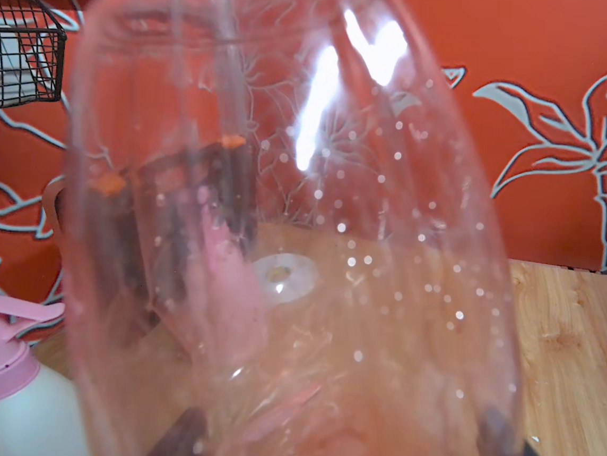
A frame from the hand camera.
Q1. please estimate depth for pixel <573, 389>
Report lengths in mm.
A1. 318 mm.

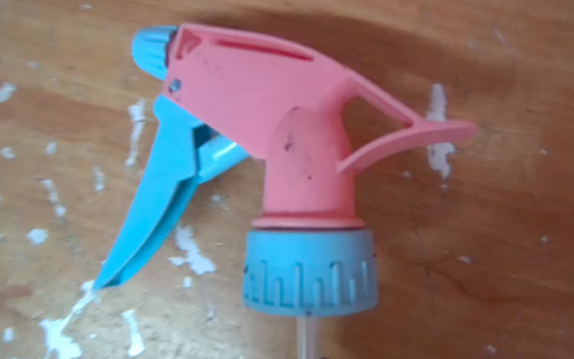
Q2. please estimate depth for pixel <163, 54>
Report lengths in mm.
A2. 104 mm.

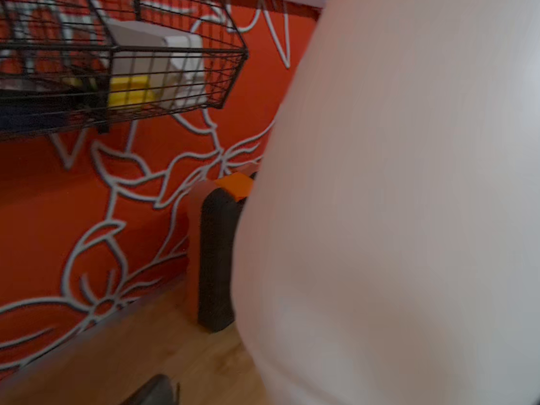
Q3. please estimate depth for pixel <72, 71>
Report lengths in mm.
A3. 269 mm.

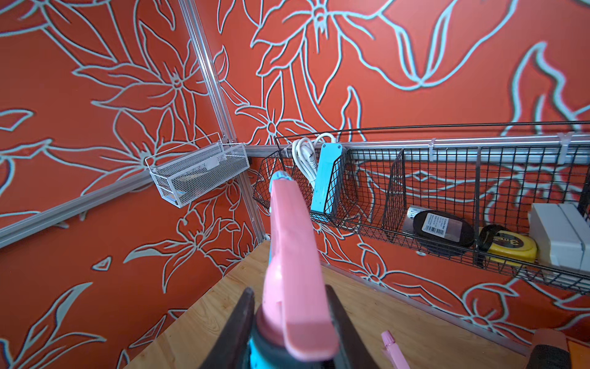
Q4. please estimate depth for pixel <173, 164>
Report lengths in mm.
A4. 648 mm.

